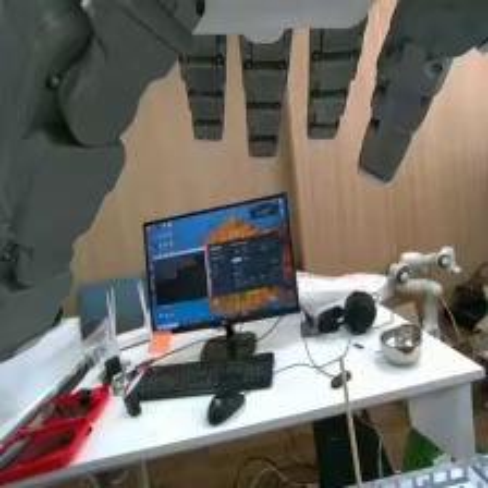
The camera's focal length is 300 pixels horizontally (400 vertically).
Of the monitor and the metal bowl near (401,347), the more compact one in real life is the metal bowl.
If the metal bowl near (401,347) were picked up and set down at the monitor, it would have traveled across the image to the left.
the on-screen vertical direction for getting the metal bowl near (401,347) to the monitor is up
